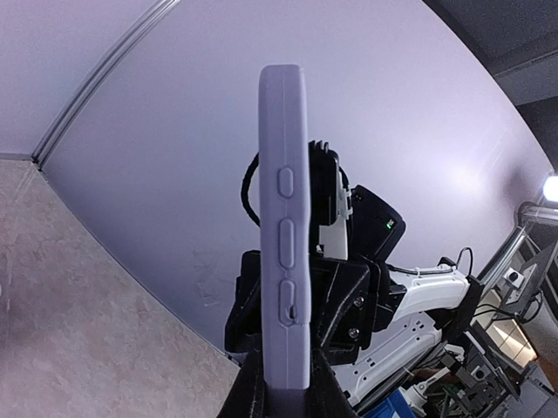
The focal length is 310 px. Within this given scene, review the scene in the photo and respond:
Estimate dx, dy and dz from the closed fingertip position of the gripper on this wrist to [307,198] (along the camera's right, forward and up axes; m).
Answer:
(0.005, -0.025, 0.053)

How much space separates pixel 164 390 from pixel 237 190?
0.40m

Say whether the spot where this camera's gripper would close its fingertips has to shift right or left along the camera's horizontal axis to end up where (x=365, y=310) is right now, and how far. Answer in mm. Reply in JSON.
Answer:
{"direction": "right", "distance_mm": 58}

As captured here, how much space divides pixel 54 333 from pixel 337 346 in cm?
34.0

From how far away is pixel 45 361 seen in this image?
24.7cm

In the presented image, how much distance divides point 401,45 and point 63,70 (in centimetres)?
73.8

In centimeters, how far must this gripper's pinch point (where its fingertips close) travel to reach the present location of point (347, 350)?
11.7

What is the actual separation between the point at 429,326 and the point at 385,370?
0.10 meters

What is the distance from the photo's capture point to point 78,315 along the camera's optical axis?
1.155ft

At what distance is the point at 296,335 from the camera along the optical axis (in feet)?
0.22

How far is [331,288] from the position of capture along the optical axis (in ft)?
0.60

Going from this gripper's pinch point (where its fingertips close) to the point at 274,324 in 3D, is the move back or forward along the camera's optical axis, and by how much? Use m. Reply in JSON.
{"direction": "back", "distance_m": 0.028}

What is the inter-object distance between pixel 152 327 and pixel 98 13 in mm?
592

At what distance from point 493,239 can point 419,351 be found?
42.4 centimetres

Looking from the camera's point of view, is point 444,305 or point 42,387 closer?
point 42,387

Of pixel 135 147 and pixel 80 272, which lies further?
pixel 135 147

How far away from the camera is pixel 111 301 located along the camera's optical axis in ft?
1.44

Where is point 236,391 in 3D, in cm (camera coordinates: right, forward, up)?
(-1.1, 6.6, -4.5)

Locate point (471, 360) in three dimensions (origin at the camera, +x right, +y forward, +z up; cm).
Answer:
(52.3, 65.9, -41.4)

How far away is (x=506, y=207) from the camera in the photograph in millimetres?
654

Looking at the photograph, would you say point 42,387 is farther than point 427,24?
No

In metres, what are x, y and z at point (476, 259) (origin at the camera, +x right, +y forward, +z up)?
(0.496, 0.663, -0.125)

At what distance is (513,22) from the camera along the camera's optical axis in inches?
68.65

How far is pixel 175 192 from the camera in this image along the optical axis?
620mm

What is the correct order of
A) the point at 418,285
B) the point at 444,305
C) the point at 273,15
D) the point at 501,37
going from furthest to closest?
1. the point at 501,37
2. the point at 273,15
3. the point at 444,305
4. the point at 418,285

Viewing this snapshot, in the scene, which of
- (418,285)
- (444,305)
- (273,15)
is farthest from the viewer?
(273,15)

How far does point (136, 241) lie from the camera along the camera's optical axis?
0.62 m
